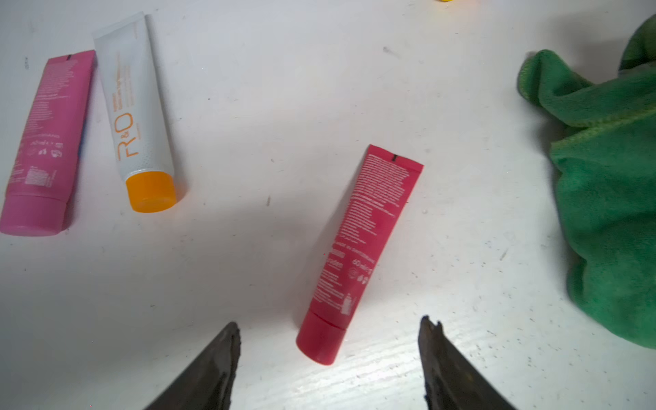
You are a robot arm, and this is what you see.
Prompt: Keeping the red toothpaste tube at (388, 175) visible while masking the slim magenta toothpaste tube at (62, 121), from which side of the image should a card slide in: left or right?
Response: left

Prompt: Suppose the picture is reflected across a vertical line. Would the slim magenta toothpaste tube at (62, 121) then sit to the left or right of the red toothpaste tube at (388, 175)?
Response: right

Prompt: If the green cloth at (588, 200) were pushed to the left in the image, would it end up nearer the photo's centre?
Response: yes

